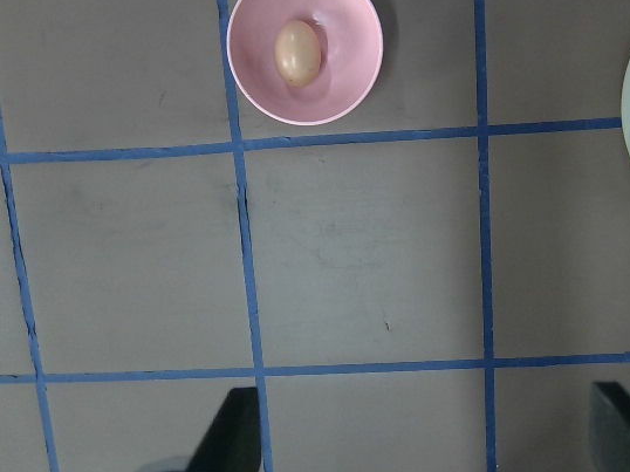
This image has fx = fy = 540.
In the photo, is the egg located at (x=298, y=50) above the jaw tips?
yes

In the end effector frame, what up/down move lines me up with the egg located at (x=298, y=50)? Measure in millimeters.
up 160

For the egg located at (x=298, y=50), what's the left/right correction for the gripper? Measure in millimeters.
left 85

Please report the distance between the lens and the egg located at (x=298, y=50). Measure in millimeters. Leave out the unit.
493

